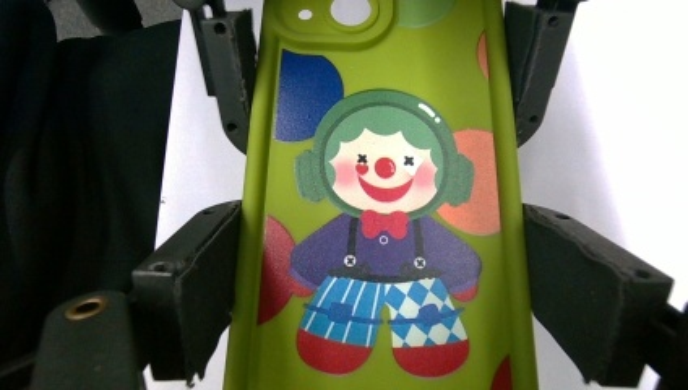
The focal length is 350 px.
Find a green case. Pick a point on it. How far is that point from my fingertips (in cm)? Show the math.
Where the fingertips would meet: at (371, 215), depth ~ 11.2 cm
Green case: at (383, 301), depth ~ 7.4 cm
Ahead = object depth - fingertip depth = 7.4 - 11.2 = -3.8 cm
Right of the fingertips ~ 0.0 cm
Down from the fingertips ~ 1.6 cm
Distance = sqrt(ahead**2 + right**2 + down**2) = sqrt((-3.8)**2 + 0.0**2 + 1.6**2) = 4.1 cm
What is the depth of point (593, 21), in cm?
21.5
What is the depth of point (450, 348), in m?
0.072
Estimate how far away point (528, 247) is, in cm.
7.8
